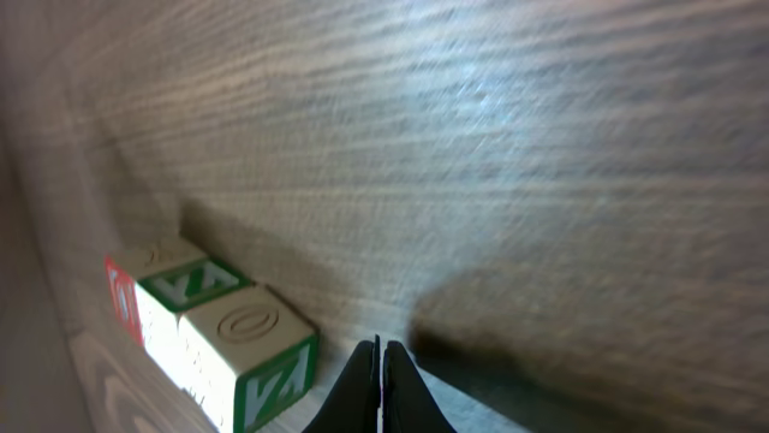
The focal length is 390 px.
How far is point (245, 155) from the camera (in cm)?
12.7
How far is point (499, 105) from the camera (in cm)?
7.1
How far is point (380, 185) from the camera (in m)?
0.09
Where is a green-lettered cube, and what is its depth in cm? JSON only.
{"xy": [249, 340], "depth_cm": 11.3}
